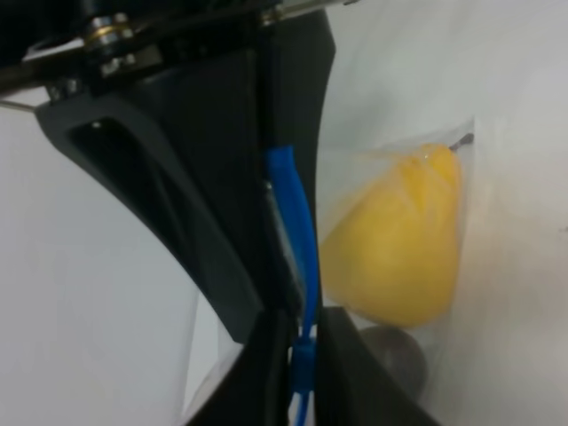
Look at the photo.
How much more remote from the camera is the surface at (369, 34) than the surface at (260, 198)? Answer: 0.233 m.
Say how far the yellow fruit at (399, 240) is from the surface at (96, 289). Answer: 0.323 m.
Is it the case that the surface at (366, 78) lies farther from the camera than the blue strip at (293, 222)? Answer: Yes.
Is the surface at (534, 297) out past 0.1 m from the camera? Answer: Yes.
Straight-line distance, the blue strip at (293, 222) to the surface at (260, 198)? Answer: 0.009 m.
Camera-to-yellow fruit at (399, 240) range? Answer: 0.228 m.
